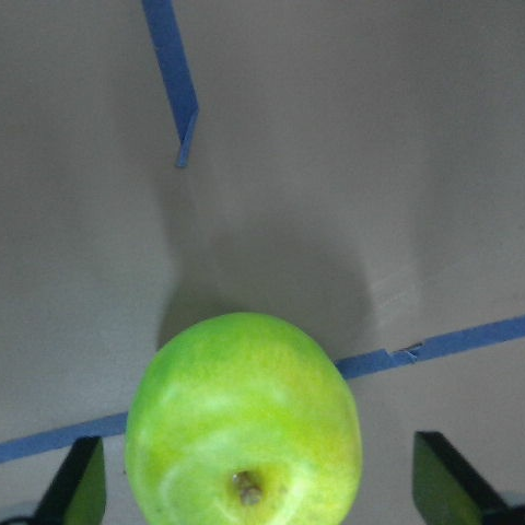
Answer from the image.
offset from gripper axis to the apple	0.004 m to the left, then 0.011 m up
